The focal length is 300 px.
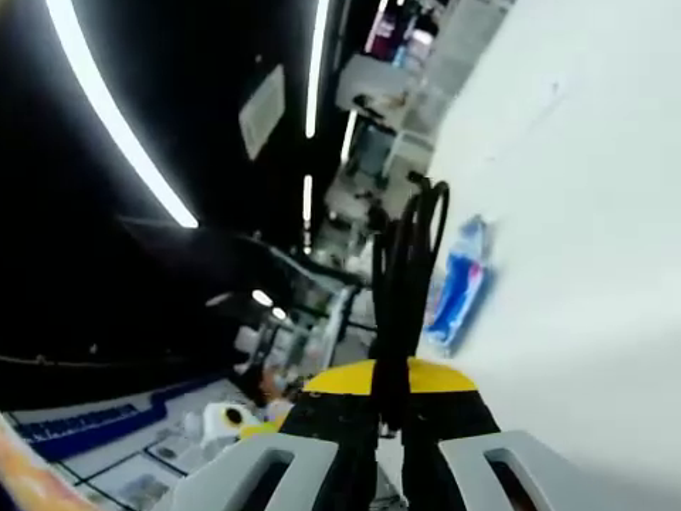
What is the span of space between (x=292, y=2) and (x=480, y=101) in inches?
142.58

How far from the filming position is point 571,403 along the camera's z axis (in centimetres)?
15.5

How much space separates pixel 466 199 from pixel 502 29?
1.901 feet

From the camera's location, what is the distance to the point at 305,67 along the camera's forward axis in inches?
155.99

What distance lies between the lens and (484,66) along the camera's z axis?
704 millimetres

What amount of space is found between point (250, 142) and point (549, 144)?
11.876ft

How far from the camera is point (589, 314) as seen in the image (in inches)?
6.76

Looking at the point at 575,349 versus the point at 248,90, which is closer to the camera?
the point at 575,349

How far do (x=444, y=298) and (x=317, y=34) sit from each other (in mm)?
4583

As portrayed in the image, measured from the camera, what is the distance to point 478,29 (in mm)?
750

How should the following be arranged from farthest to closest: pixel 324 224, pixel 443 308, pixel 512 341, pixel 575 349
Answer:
pixel 324 224 → pixel 443 308 → pixel 512 341 → pixel 575 349

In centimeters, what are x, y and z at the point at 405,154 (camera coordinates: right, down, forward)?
(99.2, -158.5, 443.5)

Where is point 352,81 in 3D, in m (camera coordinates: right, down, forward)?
(0.126, -2.824, 4.331)

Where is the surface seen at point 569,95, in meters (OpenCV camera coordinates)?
(0.284, -0.198, 0.256)

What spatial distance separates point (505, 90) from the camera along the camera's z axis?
0.489 meters

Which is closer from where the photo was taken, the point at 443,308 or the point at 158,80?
the point at 443,308

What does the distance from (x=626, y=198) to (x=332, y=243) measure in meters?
5.803

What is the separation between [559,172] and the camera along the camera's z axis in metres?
0.261

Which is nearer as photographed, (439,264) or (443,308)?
(443,308)

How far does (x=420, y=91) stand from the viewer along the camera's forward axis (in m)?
2.304

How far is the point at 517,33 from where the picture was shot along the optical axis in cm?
47.7

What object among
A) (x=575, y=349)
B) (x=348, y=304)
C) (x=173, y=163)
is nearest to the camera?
(x=575, y=349)

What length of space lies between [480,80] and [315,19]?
3945 millimetres
